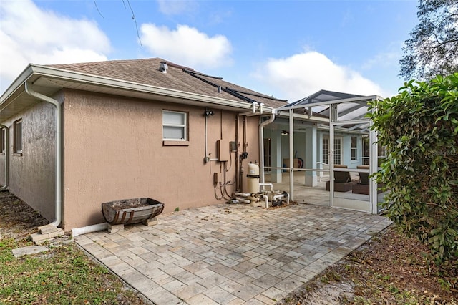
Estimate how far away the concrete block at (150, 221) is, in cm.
521.1
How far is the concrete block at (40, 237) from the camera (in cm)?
440.2
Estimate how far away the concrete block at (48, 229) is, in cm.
456.4
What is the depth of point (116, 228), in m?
4.83
